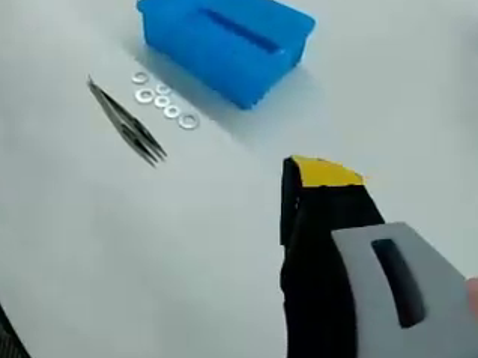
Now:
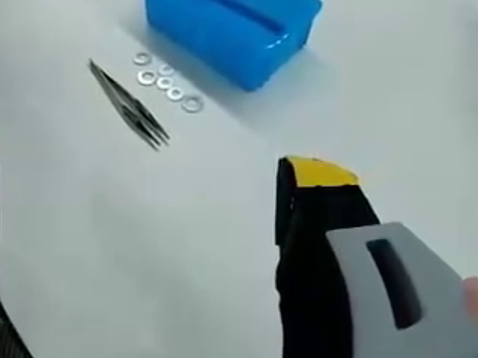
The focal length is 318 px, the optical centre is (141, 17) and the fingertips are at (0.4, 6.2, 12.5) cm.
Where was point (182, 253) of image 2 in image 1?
[181, 263]
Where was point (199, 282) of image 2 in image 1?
[198, 289]
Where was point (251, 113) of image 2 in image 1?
[246, 130]
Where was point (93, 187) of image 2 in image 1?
[92, 201]
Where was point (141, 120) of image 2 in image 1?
[140, 138]
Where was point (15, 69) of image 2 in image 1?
[16, 87]
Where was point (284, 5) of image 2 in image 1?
[279, 24]
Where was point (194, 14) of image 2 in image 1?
[191, 33]
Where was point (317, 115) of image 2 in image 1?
[311, 130]
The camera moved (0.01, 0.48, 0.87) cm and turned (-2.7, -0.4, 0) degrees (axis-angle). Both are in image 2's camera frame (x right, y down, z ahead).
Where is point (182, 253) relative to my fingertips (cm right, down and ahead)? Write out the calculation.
In image 1: (181, 263)
Lens distortion: too large to triangulate
Depth by eye: about 16.0 cm
Right of the camera: about 2.6 cm
Down from the camera: about 14.9 cm
From the fingertips = (right, down, depth) - fingertips = (2.6, 14.9, 16.0) - (0.4, 6.2, 12.5) = (2.2, 8.7, 3.5) cm
Is that point where the fingertips would close? no
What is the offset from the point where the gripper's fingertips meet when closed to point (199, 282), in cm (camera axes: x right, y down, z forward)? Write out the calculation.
In image 1: (198, 289)
Lens distortion: too large to triangulate
Depth by eye: about 14.2 cm
Right of the camera: about 3.5 cm
Down from the camera: about 16.2 cm
From the fingertips = (right, down, depth) - fingertips = (3.5, 16.2, 14.2) - (0.4, 6.2, 12.5) = (3.1, 10.0, 1.7) cm
Is that point where the fingertips would close? no
